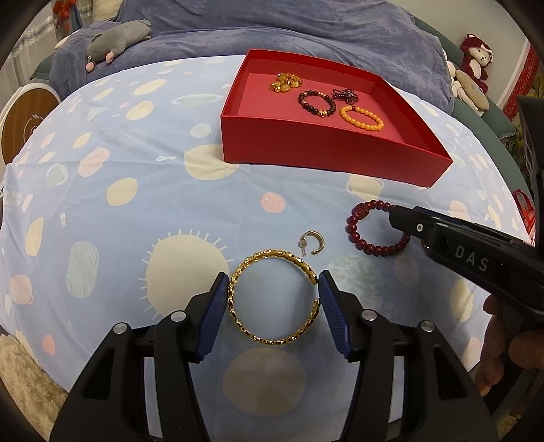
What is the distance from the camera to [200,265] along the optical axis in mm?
133

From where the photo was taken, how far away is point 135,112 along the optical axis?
0.718 feet

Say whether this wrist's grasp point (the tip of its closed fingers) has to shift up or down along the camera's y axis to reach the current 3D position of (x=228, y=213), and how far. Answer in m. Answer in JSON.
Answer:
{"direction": "up", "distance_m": 0.040}

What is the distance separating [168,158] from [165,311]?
138mm

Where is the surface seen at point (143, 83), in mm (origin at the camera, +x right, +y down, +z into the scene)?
(-240, -256, 273)

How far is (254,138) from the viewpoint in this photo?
0.516 ft

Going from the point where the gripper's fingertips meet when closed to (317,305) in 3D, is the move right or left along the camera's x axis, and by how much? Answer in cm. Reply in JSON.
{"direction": "right", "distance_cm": 2.9}

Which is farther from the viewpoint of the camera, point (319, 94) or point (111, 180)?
point (319, 94)

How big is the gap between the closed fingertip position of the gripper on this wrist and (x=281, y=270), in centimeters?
1.0

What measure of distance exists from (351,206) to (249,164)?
0.10m

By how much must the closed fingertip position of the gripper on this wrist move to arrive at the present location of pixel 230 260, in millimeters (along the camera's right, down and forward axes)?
(-28, -8, 6)

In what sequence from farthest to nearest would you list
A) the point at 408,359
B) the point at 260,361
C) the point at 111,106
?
the point at 111,106 > the point at 260,361 > the point at 408,359

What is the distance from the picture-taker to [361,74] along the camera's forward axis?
287 mm

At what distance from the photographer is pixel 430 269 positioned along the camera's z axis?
0.493ft

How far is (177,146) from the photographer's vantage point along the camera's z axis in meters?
0.19

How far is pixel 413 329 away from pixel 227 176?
0.551 ft

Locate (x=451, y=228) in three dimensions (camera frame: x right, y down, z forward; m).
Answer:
(0.089, 0.004, 0.075)

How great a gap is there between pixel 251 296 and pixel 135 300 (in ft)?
0.27

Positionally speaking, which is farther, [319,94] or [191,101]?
[319,94]

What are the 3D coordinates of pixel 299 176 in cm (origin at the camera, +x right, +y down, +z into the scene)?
(2.4, -4.0, 18.2)

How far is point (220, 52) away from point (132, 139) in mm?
724

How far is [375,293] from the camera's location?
0.14 metres

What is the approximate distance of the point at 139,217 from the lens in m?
0.14

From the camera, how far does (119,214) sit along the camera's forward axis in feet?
0.47

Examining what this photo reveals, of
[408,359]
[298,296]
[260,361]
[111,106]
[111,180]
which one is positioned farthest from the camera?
[111,106]

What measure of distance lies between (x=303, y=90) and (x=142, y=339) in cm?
35.0
